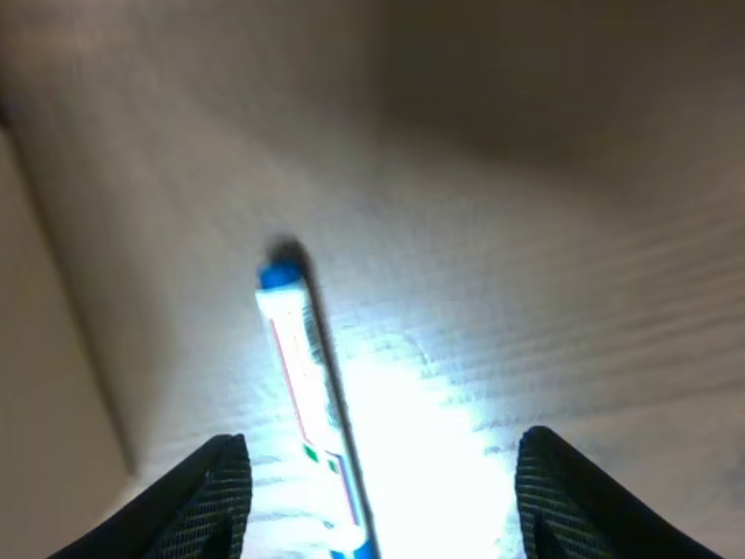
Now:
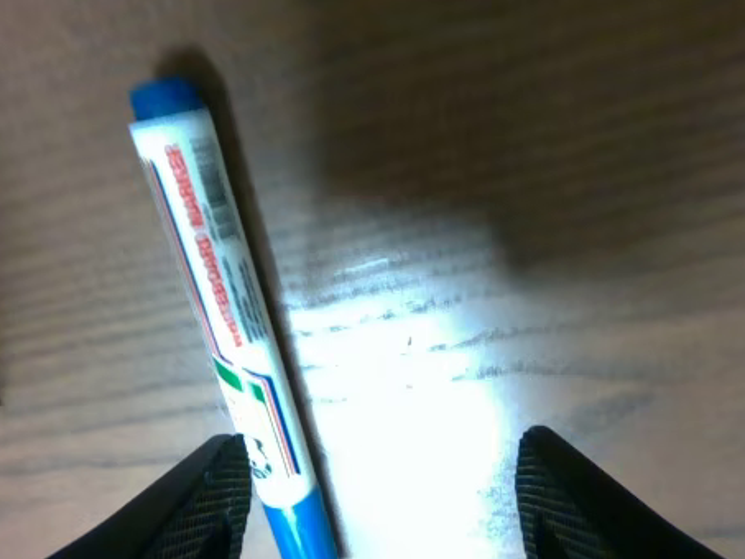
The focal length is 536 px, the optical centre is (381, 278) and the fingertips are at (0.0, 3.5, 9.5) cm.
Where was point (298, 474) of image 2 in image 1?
[358, 527]
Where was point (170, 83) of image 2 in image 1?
[281, 265]
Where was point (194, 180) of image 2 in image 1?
[300, 329]
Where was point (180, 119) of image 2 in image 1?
[288, 288]
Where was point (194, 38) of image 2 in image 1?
[294, 233]
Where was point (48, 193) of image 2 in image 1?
[193, 331]
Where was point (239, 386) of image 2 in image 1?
[320, 462]
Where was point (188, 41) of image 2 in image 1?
[288, 231]
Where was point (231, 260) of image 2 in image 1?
[319, 379]
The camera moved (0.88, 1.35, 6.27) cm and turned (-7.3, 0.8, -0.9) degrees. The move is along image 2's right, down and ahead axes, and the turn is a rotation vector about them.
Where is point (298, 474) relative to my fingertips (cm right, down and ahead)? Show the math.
Match in image 1: (358, 527)
Lens distortion: small
Without the rotation = (358, 527) rotated by (7.3, -0.8, 0.9) degrees = (349, 448)
Disparity in x = 349 - 298 = 51 px
Pixels from centre = 349 - 381 = -32 px
Depth = (focal length · move right - pixels from centre · move ahead) / disparity = (536 · 0.88 - (-32) · 6.27) / 51 = (471.68 - (-200.64)) / 51 = 672.32 / 51 = 13.2 cm
Right of the camera = (x - centre x) · depth / focal length = (298 - 381) · 13.2 / 536 = -2.0 cm
Down from the camera = (y - centre y) · depth / focal length = (474 - 278) · 13.2 / 536 = 4.8 cm
Offset = (right, down, depth) - fingertips = (-2.0, 4.8, 13.2) - (0.0, 3.5, 9.5) = (-2.0, 1.3, 3.7) cm
Between the fingers? no
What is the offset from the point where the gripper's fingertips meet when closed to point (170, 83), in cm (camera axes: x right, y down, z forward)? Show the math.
Match in image 1: (281, 265)
Lens distortion: small
Without the rotation = (281, 265) rotated by (7.3, -0.8, 0.9) degrees = (273, 194)
Disparity in y = 194 - 83 = 111 px
Pixels from centre = 194 - 278 = -84 px
Depth = (focal length · move down - pixels from centre · move ahead) / disparity = (536 · 1.35 - (-84) · 6.27) / 111 = (723.6 - (-526.68)) / 111 = 1250.28 / 111 = 11.3 cm
Right of the camera = (x - centre x) · depth / focal length = (170 - 381) · 11.3 / 536 = -4.4 cm
Down from the camera = (y - centre y) · depth / focal length = (83 - 278) · 11.3 / 536 = -4.1 cm
Offset = (right, down, depth) - fingertips = (-4.4, -4.1, 11.3) - (0.0, 3.5, 9.5) = (-4.4, -7.6, 1.8) cm
Between the fingers? no
